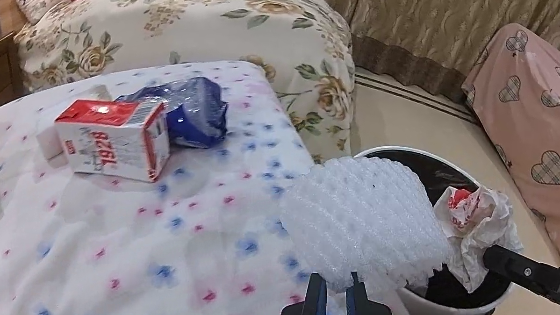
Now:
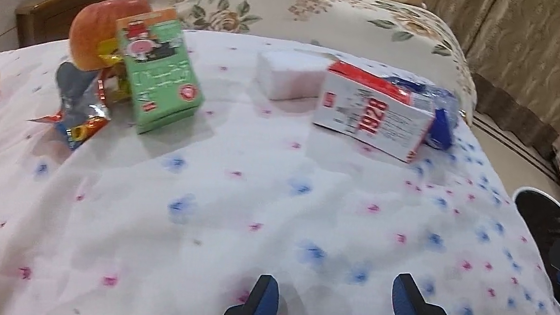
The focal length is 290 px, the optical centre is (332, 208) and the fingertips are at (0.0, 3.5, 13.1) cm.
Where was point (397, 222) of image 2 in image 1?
[119, 263]
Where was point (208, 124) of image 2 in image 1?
[1, 206]
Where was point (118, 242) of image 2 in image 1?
out of view
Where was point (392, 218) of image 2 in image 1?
[115, 259]
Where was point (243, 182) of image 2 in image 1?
[10, 258]
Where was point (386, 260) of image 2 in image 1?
[103, 310]
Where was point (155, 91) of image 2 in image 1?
out of view
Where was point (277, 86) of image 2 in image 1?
[45, 146]
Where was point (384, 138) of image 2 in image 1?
[123, 164]
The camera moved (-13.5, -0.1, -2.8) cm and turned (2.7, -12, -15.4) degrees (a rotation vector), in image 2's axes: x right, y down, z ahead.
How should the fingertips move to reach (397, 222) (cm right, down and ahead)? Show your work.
Same point in image 1: (119, 263)
Lens distortion: too large to triangulate
Depth: about 17.6 cm
Right of the camera = (x - centre x) * depth / focal length = (397 - 332) * 17.6 / 290 = 3.9 cm
Down from the camera = (y - centre y) * depth / focal length = (222 - 208) * 17.6 / 290 = 0.8 cm
Offset = (right, down, depth) - fingertips = (3.9, 0.8, 17.6) - (0.0, 3.5, 13.1) = (3.9, -2.7, 4.5) cm
Is that point where the fingertips would close? no
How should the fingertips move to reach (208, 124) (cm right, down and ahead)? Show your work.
Same point in image 1: (1, 206)
Lens distortion: too large to triangulate
Depth: about 18.8 cm
Right of the camera: about -8.9 cm
Down from the camera: about -6.0 cm
Offset = (right, down, depth) - fingertips = (-8.9, -6.0, 18.8) - (0.0, 3.5, 13.1) = (-8.9, -9.5, 5.7) cm
Is that point where the fingertips would close? no
